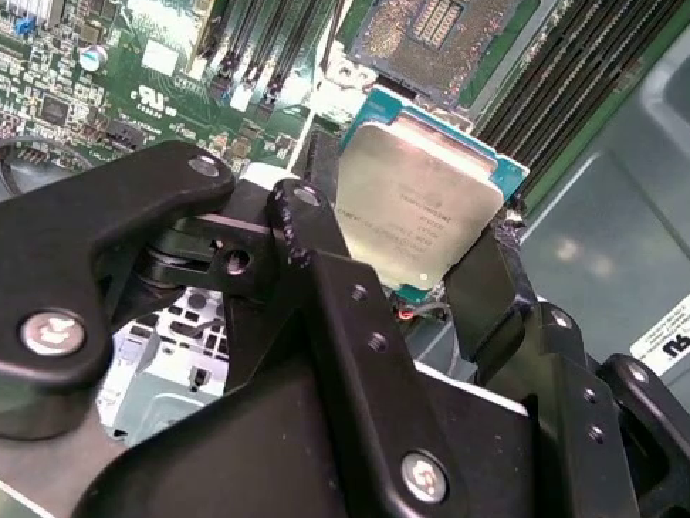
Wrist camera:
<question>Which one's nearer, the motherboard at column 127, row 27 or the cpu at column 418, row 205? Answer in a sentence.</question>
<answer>Depth-wise, of the motherboard at column 127, row 27 and the cpu at column 418, row 205, the nearer is the cpu.</answer>
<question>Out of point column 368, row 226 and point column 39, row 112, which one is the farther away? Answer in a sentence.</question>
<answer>Between point column 368, row 226 and point column 39, row 112, the one lying at greater depth is point column 39, row 112.</answer>
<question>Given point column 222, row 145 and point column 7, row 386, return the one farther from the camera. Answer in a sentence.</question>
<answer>In terms of distance to the camera, between point column 222, row 145 and point column 7, row 386 the larger belongs to point column 222, row 145.</answer>
